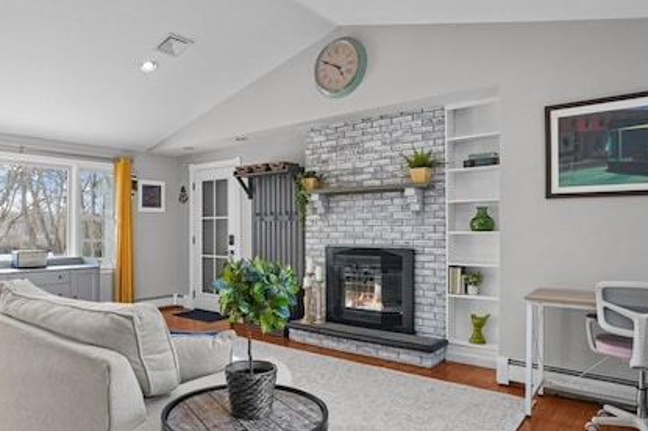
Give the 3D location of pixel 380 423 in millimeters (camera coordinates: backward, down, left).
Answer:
(-2986, 1283, -327)

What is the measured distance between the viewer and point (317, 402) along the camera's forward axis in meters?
1.68

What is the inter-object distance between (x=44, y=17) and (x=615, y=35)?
13.5 feet

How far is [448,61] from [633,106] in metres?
1.35

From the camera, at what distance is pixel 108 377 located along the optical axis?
1.36 metres

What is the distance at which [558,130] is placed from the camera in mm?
3770

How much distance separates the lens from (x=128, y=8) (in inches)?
142

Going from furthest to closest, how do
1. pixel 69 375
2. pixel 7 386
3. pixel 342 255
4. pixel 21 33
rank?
pixel 342 255 > pixel 21 33 > pixel 7 386 > pixel 69 375

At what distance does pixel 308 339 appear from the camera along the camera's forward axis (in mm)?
4966

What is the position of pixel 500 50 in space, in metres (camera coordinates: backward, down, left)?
(-4.01, -1.28, -1.34)

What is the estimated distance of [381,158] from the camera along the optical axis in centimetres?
494

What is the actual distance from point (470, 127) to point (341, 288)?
6.63ft

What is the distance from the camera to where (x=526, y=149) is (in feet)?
12.8

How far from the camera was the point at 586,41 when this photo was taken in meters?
3.69

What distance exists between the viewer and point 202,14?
3.93m

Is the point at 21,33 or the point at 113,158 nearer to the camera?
the point at 21,33

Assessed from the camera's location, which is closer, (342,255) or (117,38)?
(117,38)

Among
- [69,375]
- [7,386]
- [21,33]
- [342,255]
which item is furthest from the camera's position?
[342,255]

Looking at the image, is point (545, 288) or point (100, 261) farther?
point (100, 261)

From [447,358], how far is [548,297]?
148 centimetres

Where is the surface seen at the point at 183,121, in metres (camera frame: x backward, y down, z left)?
(-5.97, -1.21, 1.82)

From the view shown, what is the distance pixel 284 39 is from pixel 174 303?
4.22 m

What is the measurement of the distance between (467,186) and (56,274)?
14.6 ft
